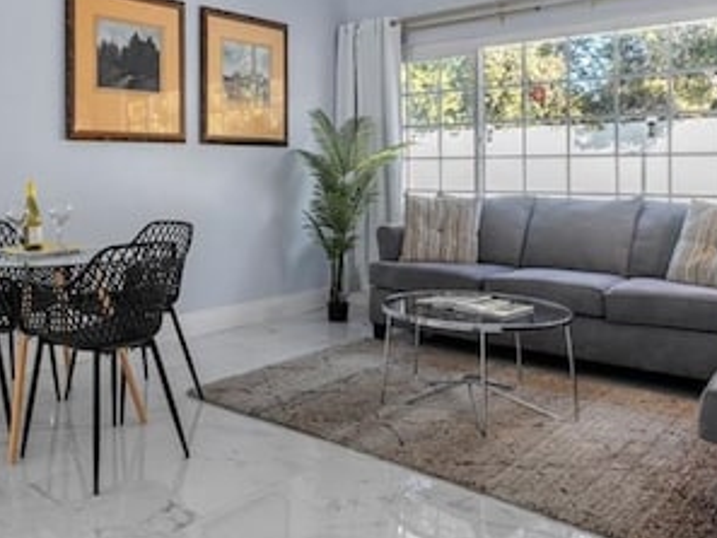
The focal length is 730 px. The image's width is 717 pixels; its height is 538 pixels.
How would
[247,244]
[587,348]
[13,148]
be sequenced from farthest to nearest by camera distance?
[247,244] > [587,348] > [13,148]

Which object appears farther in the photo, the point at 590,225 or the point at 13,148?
the point at 590,225

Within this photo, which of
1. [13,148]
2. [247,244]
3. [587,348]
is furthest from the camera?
[247,244]

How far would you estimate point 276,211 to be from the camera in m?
5.39

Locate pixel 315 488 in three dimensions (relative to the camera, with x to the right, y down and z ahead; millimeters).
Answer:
(-172, 757, 2685)

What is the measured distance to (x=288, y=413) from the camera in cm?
336

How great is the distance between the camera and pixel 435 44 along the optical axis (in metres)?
5.65

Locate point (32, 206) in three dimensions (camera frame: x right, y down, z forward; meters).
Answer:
(-1.42, -0.27, 2.99)

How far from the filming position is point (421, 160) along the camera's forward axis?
5941 mm

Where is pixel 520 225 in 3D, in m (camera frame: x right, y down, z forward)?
(1.02, -0.31, 5.17)

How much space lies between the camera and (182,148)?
15.1 feet

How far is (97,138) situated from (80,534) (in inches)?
96.8

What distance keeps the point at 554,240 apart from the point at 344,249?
1395mm

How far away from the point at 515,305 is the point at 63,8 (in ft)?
9.19

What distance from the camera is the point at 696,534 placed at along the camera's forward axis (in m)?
2.54

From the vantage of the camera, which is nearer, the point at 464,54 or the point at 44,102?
the point at 44,102

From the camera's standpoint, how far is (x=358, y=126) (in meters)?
5.50

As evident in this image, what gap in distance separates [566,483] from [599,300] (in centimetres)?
161

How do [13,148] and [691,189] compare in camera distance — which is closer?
[13,148]

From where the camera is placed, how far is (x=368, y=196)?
5560 mm

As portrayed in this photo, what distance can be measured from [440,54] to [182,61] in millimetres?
2103

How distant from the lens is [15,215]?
10.9ft

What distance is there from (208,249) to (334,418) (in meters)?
1.90
